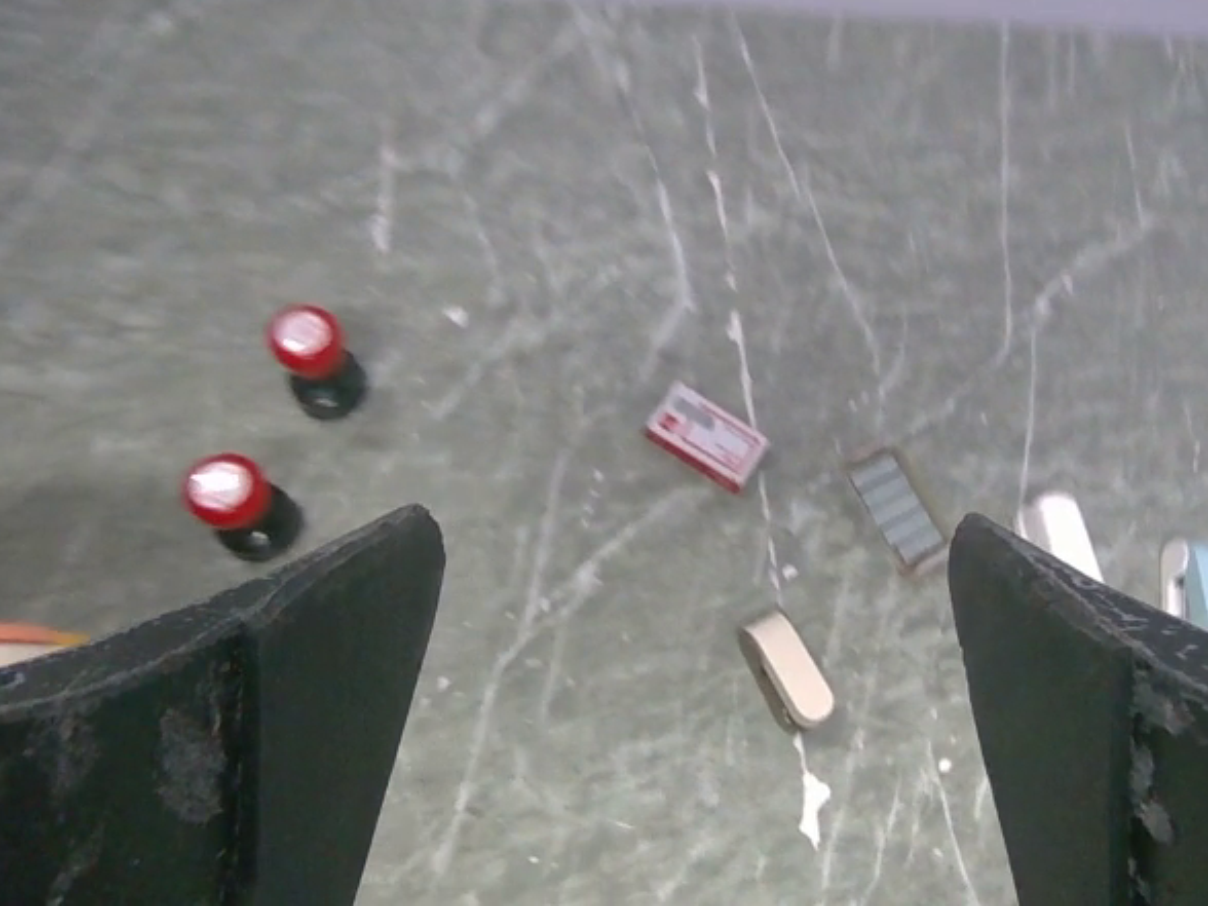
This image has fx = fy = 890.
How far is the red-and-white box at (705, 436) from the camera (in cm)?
54.3
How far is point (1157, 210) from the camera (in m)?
0.711
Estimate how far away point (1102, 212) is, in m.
0.697
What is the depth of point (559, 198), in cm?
60.4
